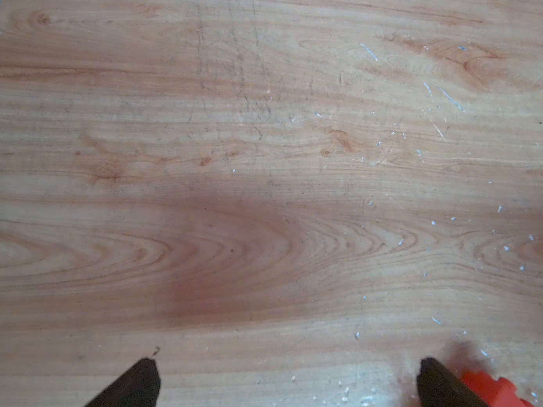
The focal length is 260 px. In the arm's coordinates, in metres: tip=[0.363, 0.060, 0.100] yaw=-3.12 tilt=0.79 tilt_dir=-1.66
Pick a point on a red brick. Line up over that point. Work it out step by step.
Red brick: pixel (499, 401)
Where the gripper would land: (272, 345)
Offset right in the image ~ 0.130 m
Offset up in the image ~ -0.027 m
Image right, in the arm's axes = (cos(yaw), sin(yaw)) = (cos(-3.12), sin(-3.12)) = (-1.000, -0.022)
Image up, in the arm's axes = (-sin(yaw), cos(yaw)) = (0.022, -1.000)
Move = offset right * image right + offset up * image up = 0.130 * (-1.000, -0.022) + (-0.027) * (0.022, -1.000) = (-0.131, 0.024) m
New position = tip + move = (0.363, 0.060) + (-0.131, 0.024) = (0.232, 0.084) m
Length of the move = sqrt((-0.131)**2 + 0.024**2) = 0.133 m
Lined up before moving (within 0.02 m)? 0.133 >= 0.02, so no
